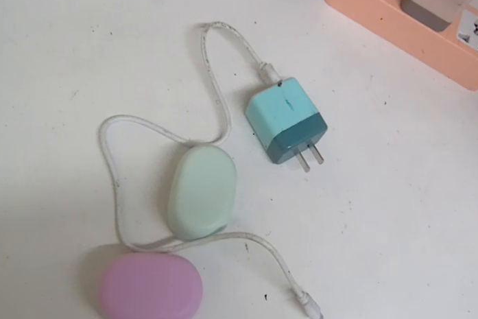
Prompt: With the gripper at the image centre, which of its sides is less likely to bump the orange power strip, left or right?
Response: Left.

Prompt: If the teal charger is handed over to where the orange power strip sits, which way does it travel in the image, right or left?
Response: Right.

